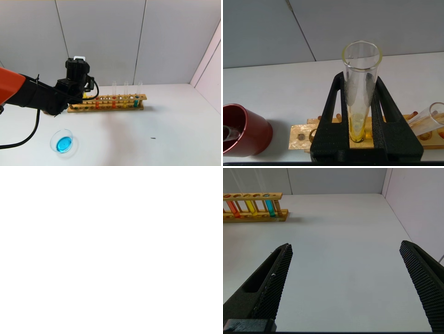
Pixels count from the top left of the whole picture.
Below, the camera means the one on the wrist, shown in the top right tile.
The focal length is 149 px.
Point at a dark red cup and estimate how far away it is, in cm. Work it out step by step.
Pixel: (253, 131)
Opposite edges: (235, 103), (235, 156)
Size in the image = 156 - 103 = 53 px
Real size: about 8.6 cm
Distance from the camera = focal length * real size / size in the image = 149 * 8.6 / 53 = 24.2 cm
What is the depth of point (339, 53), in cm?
36.7
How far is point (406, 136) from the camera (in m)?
0.072
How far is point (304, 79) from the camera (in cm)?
37.9
